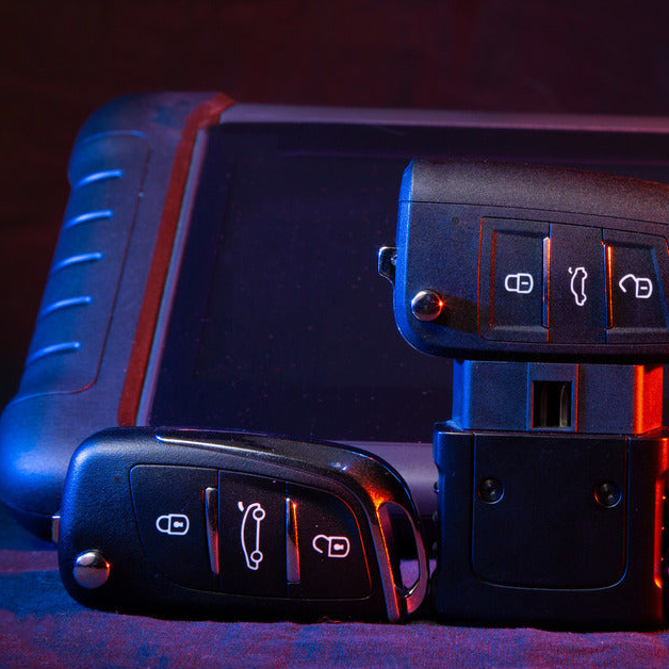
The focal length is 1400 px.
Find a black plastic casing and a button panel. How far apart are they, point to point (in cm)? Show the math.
Black plastic casing: pixel (245, 457), depth ≈ 26.5 cm
Button panel: pixel (248, 535), depth ≈ 26.6 cm
Offset across the image ≈ 1.5 cm
Depth offset = 26.6 − 26.5 = 0.1 cm
Total distance = √(offset across the image² + depth offset²) = √(1.5² + 0.1²) = 1.5 cm
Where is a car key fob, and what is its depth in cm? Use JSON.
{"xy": [235, 527], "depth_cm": 26.6}
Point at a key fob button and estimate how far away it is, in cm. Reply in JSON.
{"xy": [253, 535], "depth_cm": 26.6}
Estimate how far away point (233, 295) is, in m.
0.385
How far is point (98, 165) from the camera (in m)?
0.410
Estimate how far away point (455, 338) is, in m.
0.260
